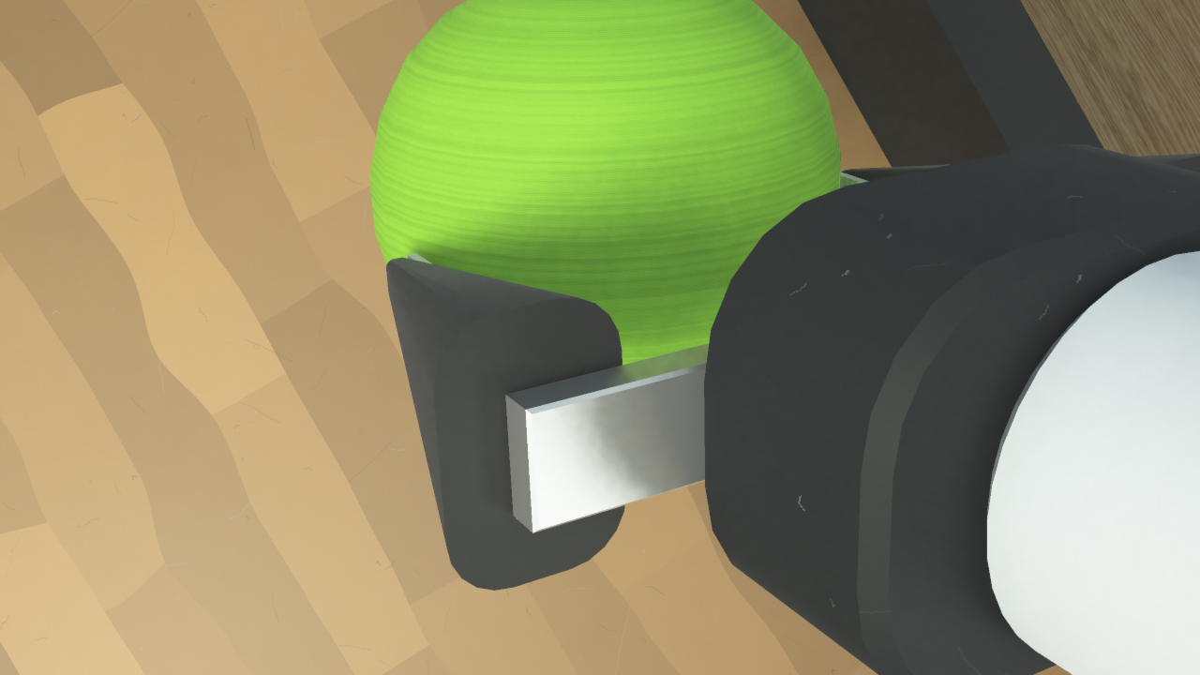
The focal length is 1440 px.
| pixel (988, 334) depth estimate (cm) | 14 |
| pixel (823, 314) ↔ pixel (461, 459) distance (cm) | 4 |
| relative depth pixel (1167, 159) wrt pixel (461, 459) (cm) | 5 |
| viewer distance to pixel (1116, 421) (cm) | 14 |
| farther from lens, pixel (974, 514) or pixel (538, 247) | pixel (538, 247) |
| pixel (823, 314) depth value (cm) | 15 |
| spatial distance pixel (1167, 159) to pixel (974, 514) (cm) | 9 |
